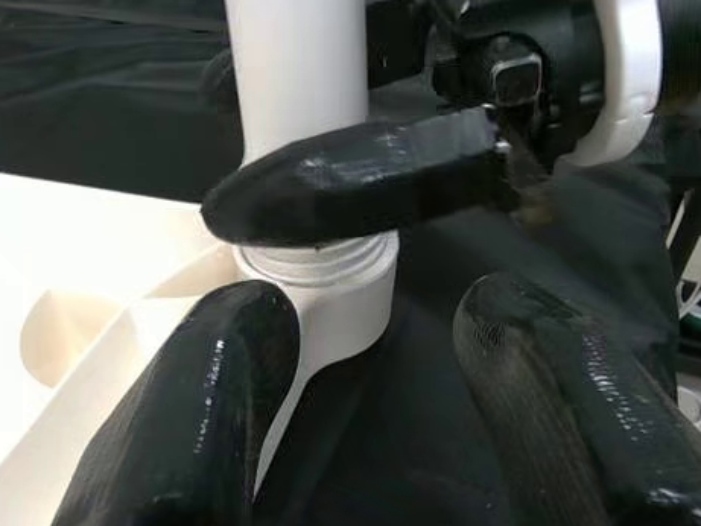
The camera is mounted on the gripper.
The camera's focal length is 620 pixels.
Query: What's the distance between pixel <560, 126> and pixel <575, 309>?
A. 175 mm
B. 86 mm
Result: B
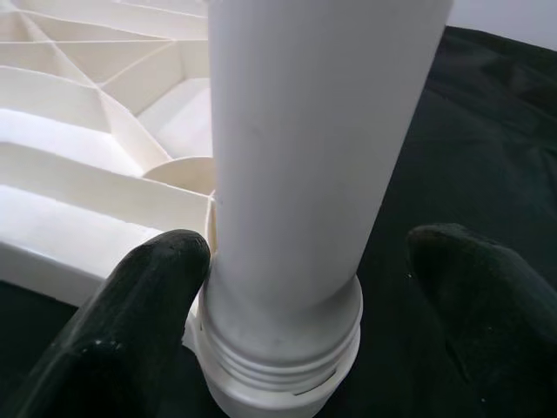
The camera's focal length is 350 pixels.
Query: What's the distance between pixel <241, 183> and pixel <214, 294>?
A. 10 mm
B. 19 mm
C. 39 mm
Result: C
